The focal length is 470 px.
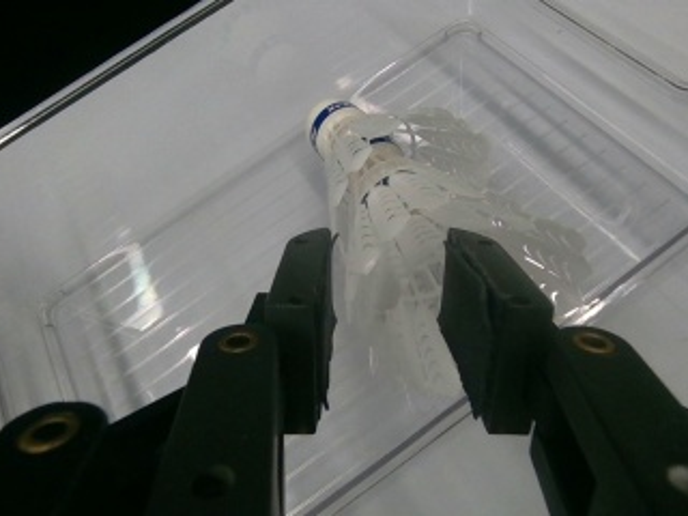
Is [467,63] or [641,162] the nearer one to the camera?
[641,162]

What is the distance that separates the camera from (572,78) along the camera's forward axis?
210 millimetres

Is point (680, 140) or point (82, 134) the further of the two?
point (82, 134)

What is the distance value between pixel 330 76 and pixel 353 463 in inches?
7.29

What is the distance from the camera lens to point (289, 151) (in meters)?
0.227

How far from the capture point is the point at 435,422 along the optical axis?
6.38 inches

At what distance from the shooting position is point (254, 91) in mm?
251

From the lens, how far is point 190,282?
208 millimetres

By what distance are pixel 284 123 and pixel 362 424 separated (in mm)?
149

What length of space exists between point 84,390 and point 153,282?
0.053 meters

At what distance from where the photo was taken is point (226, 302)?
0.656ft

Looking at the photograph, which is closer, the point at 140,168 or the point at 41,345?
the point at 41,345

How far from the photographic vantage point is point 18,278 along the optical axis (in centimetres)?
23.4

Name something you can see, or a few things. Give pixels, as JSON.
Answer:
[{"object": "white shuttlecock", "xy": [403, 205]}]

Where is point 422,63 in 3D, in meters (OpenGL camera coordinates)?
(0.040, 0.098, -0.234)

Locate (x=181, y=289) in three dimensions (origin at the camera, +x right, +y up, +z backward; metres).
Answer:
(-0.072, -0.014, -0.208)

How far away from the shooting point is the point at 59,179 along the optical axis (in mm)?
259

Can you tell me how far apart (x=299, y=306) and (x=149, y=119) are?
228 millimetres
